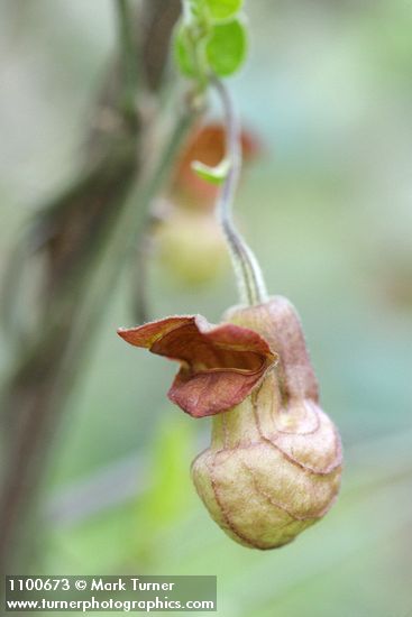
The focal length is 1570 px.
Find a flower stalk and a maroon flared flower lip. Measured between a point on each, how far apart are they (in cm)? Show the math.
Flower stalk: pixel (225, 205), depth ≈ 20.2 cm
Maroon flared flower lip: pixel (207, 360), depth ≈ 19.1 cm
Gap across the image ≈ 2.0 cm
Depth gap = 20.2 − 19.1 = 1.1 cm
Straight-line distance = √(gap across the image² + depth gap²) = √(2.0² + 1.1²) = 2.3 cm
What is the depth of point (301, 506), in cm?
18.6
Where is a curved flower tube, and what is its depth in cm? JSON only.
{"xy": [252, 420], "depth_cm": 19.3}
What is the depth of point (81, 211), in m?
0.245
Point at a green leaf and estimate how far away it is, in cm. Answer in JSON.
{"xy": [227, 47], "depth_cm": 21.0}
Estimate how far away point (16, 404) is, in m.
0.251
